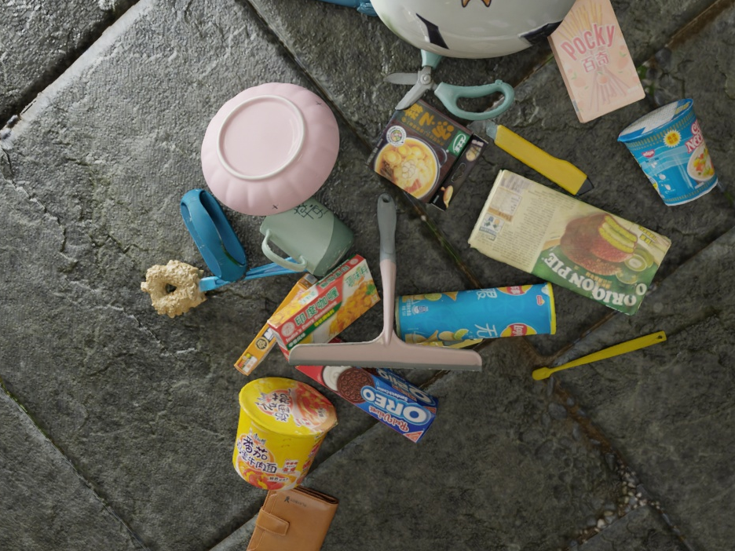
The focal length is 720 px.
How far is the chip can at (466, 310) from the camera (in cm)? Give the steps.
Opposite edges: (395, 322), (554, 308)
Physical size across the line of sight: about 21.8 cm
Size in pixels = sqrt((554 - 395)^2 + (322 - 308)^2) = 160 px
Distance = focal length * physical size / size in pixels = 720 * 21.8 / 160 = 98.1 cm
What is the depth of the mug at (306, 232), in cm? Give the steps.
Opposite edges: (265, 216), (329, 271)
Physical size across the line of sight: about 11.4 cm
Size in pixels = sqrt((329 - 265)^2 + (271 - 216)^2) = 84 px
Distance = focal length * physical size / size in pixels = 720 * 11.4 / 84 = 97.7 cm
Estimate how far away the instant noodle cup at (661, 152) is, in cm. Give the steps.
Opposite edges: (651, 111), (695, 200)
Physical size across the line of sight: about 12.6 cm
Size in pixels = sqrt((695 - 651)^2 + (200 - 111)^2) = 99 px
Distance = focal length * physical size / size in pixels = 720 * 12.6 / 99 = 91.6 cm
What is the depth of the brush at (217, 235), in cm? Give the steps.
Opposite edges: (188, 191), (237, 280)
Physical size across the line of sight: about 14.0 cm
Size in pixels = sqrt((237 - 188)^2 + (280 - 191)^2) = 102 px
Distance = focal length * physical size / size in pixels = 720 * 14.0 / 102 = 98.8 cm
